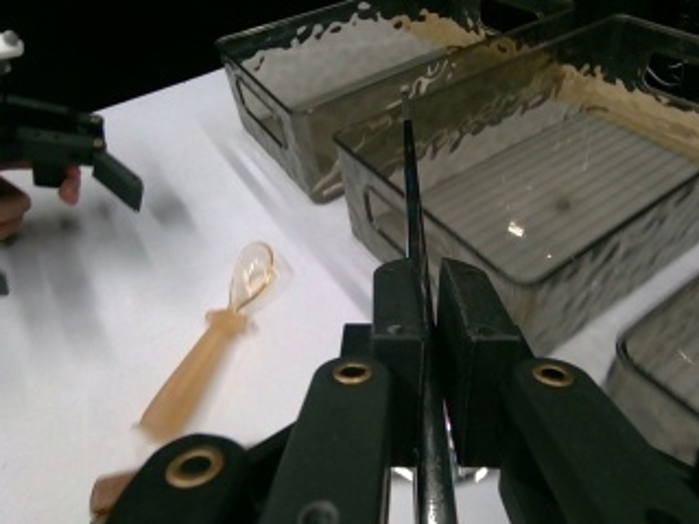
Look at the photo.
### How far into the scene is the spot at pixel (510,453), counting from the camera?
About 2.8 inches.

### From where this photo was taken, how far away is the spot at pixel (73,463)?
The depth is 9.5 inches.

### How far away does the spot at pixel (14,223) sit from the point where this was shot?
Looks like 13.8 inches.

